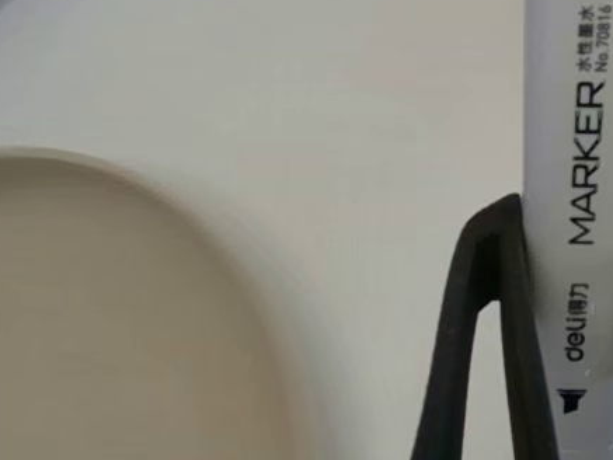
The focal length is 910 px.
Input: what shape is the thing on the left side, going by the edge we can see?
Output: Round, with a curved edge
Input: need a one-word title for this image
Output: Marker
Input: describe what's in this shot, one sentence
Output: A white deli marker with black lettering stands along the right edge next to a black gripper finger, with part of a blurry beige round object at lower left on a pale surface.
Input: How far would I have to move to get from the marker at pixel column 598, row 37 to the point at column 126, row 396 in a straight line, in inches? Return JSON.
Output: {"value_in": 10.2}
